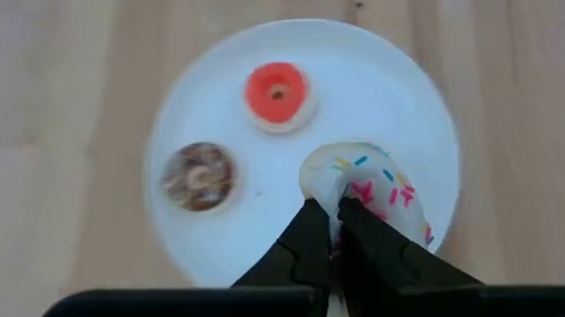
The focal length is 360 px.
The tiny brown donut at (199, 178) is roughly 0.046 m across.
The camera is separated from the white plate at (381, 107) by 0.256 m.
